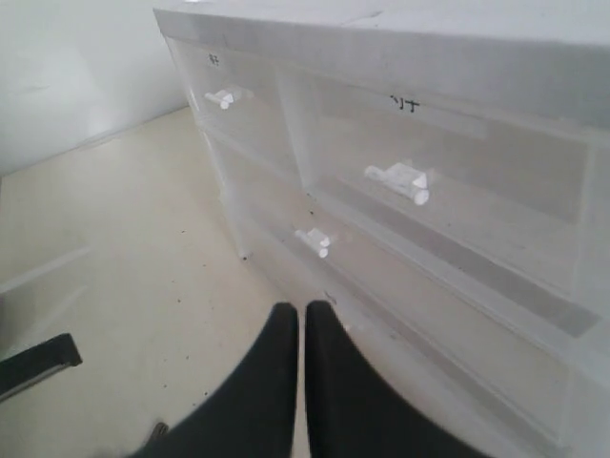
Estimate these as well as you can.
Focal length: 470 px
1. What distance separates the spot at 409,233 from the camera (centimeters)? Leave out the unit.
19
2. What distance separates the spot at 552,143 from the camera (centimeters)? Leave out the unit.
12
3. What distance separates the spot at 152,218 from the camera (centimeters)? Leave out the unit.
58
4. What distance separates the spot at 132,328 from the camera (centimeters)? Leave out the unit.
41
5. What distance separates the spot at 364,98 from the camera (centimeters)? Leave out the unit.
17
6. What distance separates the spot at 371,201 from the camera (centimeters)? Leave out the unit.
21
